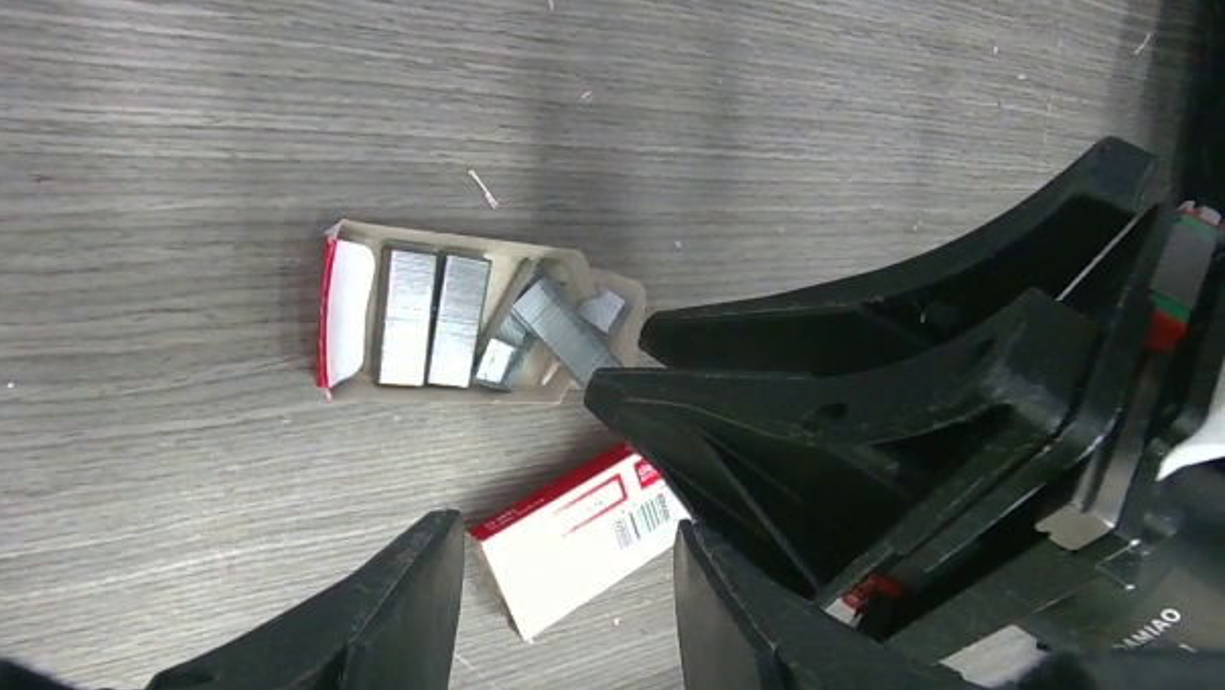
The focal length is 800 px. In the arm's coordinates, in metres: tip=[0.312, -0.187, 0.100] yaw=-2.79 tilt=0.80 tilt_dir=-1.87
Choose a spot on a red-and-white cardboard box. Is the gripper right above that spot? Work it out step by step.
Red-and-white cardboard box: pixel (579, 536)
Going straight down, the gripper lands at: (401, 427)
Offset right in the image ≈ 0.048 m
Offset up in the image ≈ -0.037 m
Image right, in the arm's axes = (cos(yaw), sin(yaw)) = (cos(-2.79), sin(-2.79)) = (-0.939, -0.344)
Image up, in the arm's axes = (-sin(yaw), cos(yaw)) = (0.344, -0.939)
Move = offset right * image right + offset up * image up = 0.048 * (-0.939, -0.344) + (-0.037) * (0.344, -0.939) = (-0.058, 0.018) m
Target = tip + move = (0.312, -0.187) + (-0.058, 0.018) = (0.254, -0.169) m
Length of the move = sqrt((-0.058)^2 + 0.018^2) = 0.061 m
Lined up (within 0.02 m)? 0.061 >= 0.02, so no
